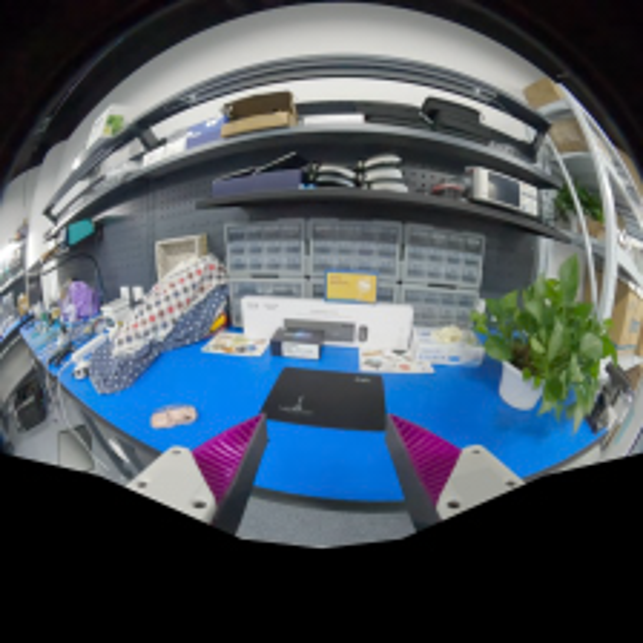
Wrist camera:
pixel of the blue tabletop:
x=460, y=403
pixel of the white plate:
can't see any white plate
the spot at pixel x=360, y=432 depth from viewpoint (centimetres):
45
